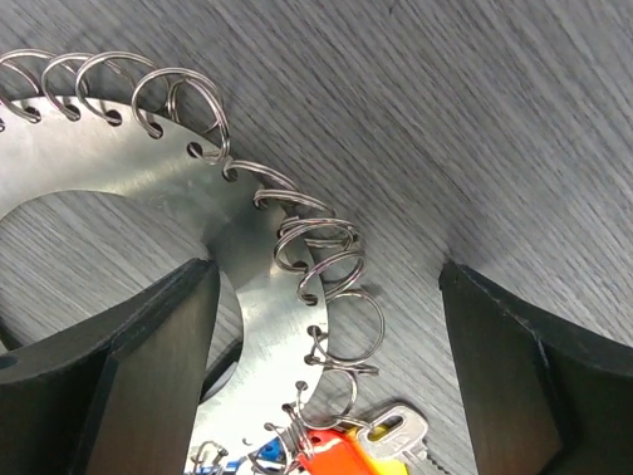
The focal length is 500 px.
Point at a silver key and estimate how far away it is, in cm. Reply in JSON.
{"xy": [402, 442], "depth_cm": 18.1}
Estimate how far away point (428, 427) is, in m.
0.180
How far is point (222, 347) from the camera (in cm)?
16.8
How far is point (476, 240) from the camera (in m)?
0.146
